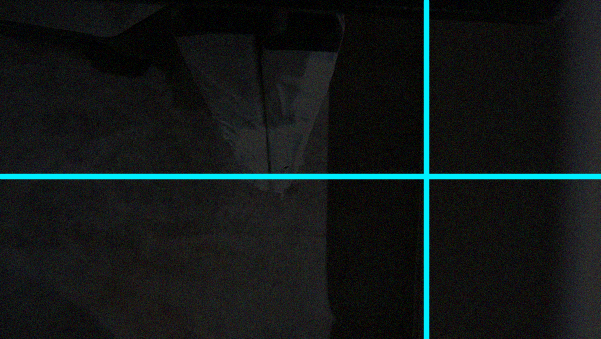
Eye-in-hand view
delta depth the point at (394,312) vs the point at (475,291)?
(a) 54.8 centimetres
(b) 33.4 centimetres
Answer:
b
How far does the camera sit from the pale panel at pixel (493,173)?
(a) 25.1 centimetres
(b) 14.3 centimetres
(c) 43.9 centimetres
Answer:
a
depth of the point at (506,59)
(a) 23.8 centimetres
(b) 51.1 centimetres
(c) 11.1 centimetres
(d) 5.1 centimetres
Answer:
a
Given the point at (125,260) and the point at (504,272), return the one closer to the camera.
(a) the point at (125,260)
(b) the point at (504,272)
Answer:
b
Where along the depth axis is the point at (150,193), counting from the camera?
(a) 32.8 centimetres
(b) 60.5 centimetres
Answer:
b
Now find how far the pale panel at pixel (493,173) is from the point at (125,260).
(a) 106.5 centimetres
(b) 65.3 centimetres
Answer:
b
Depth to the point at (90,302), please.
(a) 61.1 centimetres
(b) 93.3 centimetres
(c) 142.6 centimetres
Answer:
a
